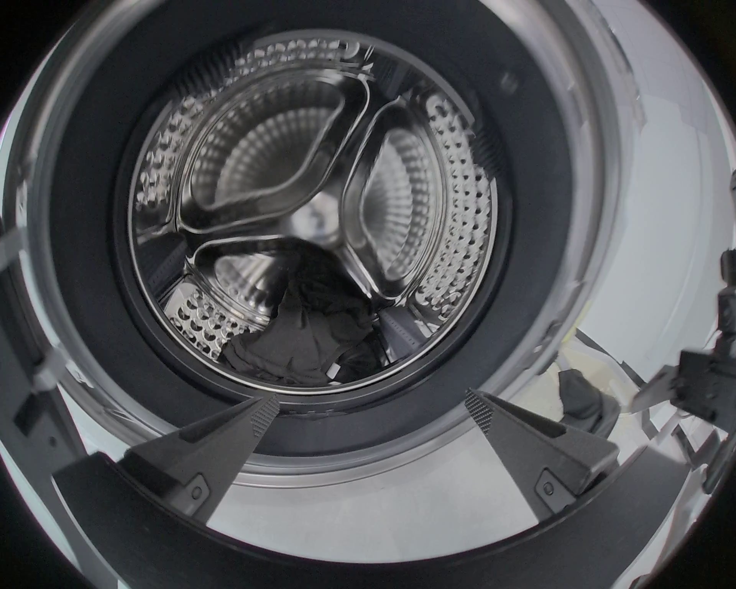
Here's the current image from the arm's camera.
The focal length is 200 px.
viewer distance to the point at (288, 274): 372mm
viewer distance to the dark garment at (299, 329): 284mm
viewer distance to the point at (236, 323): 306mm
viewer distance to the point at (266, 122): 231mm
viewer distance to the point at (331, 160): 270mm
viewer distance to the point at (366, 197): 318mm
